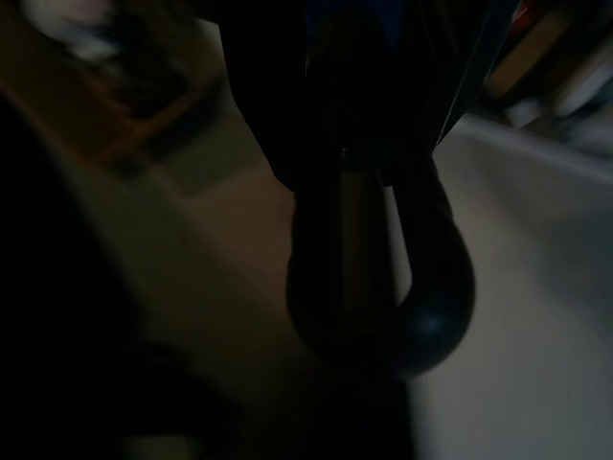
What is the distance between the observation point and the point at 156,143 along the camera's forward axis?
0.80 metres

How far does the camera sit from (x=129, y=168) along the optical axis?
83.2cm

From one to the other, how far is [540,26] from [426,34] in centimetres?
71.6

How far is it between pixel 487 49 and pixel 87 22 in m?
0.68

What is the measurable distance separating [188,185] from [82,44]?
0.32 m

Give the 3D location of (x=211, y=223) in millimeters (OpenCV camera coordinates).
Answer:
(-225, -27, 881)

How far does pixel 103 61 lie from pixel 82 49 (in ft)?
0.13

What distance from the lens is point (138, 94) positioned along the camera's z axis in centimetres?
70.4

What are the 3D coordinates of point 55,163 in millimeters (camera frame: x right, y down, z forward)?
(-545, -155, 804)

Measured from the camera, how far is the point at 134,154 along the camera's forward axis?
0.82 metres

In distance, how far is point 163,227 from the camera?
0.90 m

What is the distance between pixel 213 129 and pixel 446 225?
2.576 feet

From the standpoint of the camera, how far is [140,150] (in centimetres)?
81.4

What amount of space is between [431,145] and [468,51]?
1.6cm

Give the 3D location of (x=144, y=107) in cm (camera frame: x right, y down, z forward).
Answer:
(-31.6, -24.7, 72.3)

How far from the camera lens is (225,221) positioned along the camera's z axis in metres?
0.87

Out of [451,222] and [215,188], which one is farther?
[215,188]

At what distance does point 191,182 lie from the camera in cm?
83.5

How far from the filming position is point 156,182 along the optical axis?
0.84 meters
